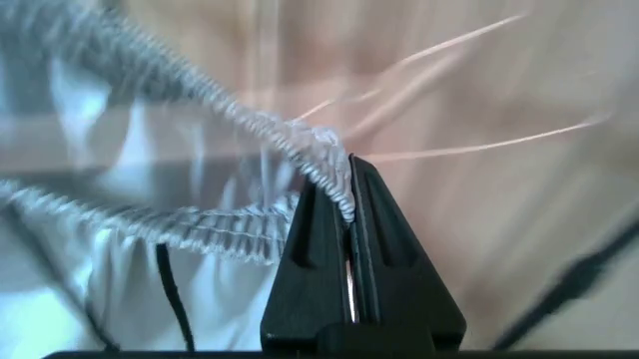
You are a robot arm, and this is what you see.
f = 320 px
* **point <487, 125> depth from viewpoint (m):** 0.60
* **camera depth of point <360, 52> (m):** 0.60
* **Euclidean distance point <557, 266> to point <438, 126> (m):** 0.41
* **point <487, 125> ↔ point <360, 52> distance (m):** 0.27
